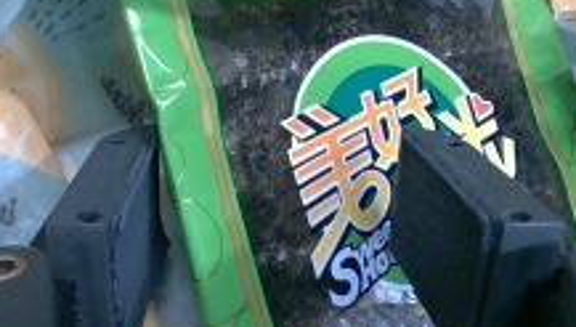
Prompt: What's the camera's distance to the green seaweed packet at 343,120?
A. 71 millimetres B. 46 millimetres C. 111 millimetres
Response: C.

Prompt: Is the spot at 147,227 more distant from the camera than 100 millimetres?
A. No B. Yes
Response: A.

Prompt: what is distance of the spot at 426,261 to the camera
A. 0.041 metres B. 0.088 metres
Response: B.

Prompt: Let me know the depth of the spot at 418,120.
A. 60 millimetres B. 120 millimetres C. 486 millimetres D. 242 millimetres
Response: B.

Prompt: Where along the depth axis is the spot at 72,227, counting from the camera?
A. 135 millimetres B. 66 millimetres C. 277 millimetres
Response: B.

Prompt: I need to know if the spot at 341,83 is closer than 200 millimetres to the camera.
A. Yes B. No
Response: A.

